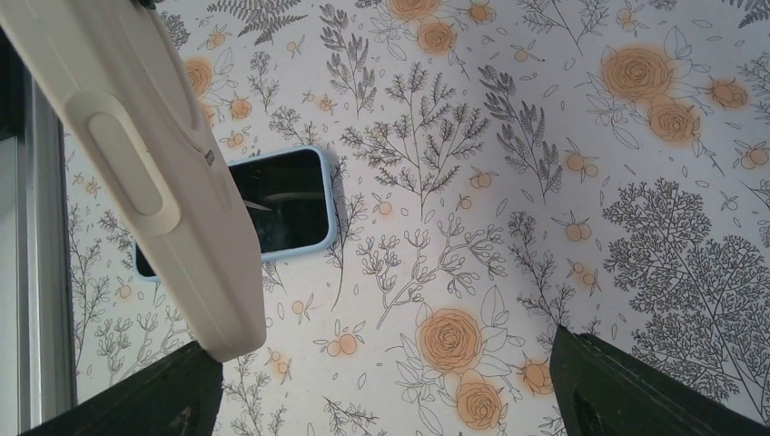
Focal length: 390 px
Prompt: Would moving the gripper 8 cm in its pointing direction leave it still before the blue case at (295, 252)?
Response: yep

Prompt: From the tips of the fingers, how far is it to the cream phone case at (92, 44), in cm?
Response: 8.6 cm

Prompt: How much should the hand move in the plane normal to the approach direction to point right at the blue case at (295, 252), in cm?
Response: left: 6.8 cm, then down: 6.0 cm

